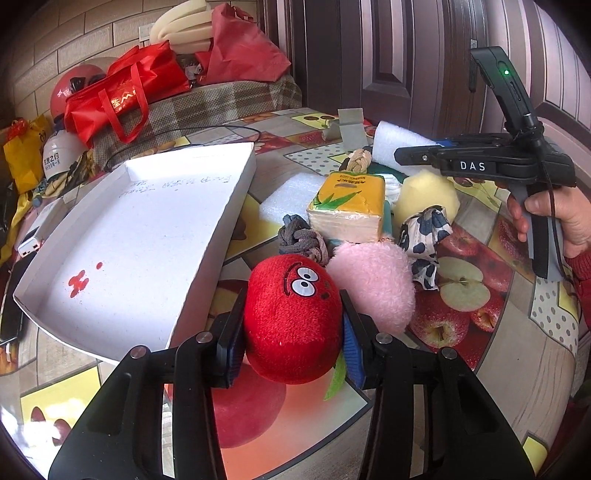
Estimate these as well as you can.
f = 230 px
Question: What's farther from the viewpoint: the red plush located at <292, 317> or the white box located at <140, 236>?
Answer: the white box

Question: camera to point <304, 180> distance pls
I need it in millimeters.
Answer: approximately 252 millimeters

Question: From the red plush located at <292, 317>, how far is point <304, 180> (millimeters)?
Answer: approximately 199 millimeters

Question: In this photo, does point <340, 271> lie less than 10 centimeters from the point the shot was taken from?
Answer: no

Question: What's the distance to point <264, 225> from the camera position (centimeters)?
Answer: approximately 22.4 centimeters

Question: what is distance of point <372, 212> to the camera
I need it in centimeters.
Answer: approximately 14.0 centimeters

